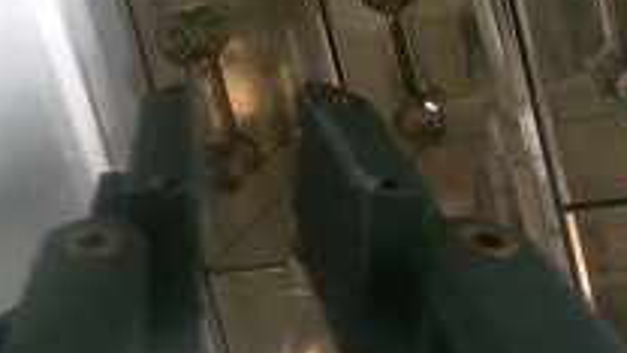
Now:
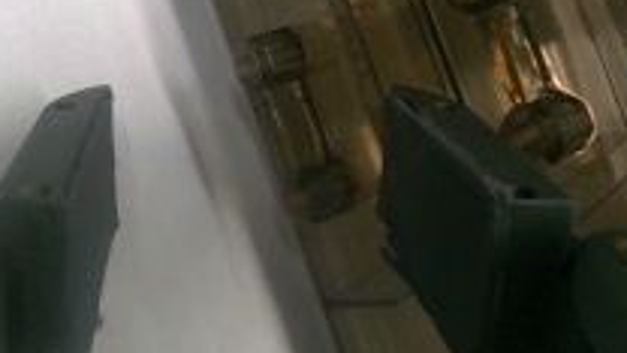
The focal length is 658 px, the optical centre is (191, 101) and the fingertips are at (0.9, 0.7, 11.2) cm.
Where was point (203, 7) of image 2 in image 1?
out of view
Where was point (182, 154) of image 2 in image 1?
[87, 119]
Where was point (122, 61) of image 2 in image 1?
[36, 17]
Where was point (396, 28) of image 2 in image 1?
[291, 8]
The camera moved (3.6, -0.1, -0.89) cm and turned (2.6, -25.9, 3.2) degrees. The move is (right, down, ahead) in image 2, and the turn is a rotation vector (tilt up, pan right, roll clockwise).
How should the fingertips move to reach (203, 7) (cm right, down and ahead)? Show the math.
Match in image 1: out of view, so can't triangulate
Depth ≈ 12.9 cm
Right of the camera = (x - centre x) · depth / focal length = (203 - 191) · 12.9 / 658 = 0.2 cm
Down from the camera = (y - centre y) · depth / focal length = (7 - 101) · 12.9 / 658 = -1.8 cm
Offset = (right, down, depth) - fingertips = (0.2, -1.8, 12.9) - (0.9, 0.7, 11.2) = (-0.7, -2.5, 1.7) cm
Between the fingers? no
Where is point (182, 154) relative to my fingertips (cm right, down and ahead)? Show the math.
Match in image 1: (87, 119)
Lens distortion: small
Corrected for the turn = (87, 119) rotated by (-2.6, 25.9, -3.2) degrees = (393, 148)
Disparity in x = 393 - 182 = 211 px
Pixels from centre = 393 - 191 = 202 px
Depth = (focal length · move right - pixels from centre · move ahead) / disparity = (658 · 3.6 - 202 · (-0.89)) / 211 = (2368.8 - (-179.78)) / 211 = 2548.58 / 211 = 12.1 cm
Right of the camera = (x - centre x) · depth / focal length = (182 - 191) · 12.1 / 658 = -0.2 cm
Down from the camera = (y - centre y) · depth / focal length = (154 - 101) · 12.1 / 658 = 1.0 cm
Offset = (right, down, depth) - fingertips = (-0.2, 1.0, 12.1) - (0.9, 0.7, 11.2) = (-1.1, 0.3, 0.9) cm
Between the fingers? maybe
